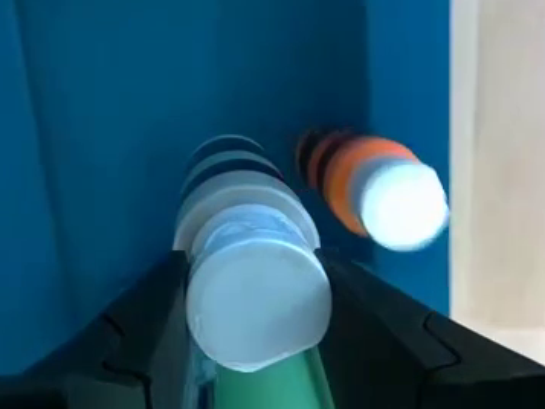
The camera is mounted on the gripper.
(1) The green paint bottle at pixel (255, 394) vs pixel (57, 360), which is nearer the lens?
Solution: pixel (57, 360)
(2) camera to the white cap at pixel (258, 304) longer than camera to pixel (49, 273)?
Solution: No.
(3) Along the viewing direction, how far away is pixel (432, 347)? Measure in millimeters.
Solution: 69
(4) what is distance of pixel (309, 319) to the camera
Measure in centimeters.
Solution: 9.1
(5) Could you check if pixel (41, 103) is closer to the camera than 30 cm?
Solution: Yes.
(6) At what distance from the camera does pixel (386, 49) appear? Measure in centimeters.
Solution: 23.0
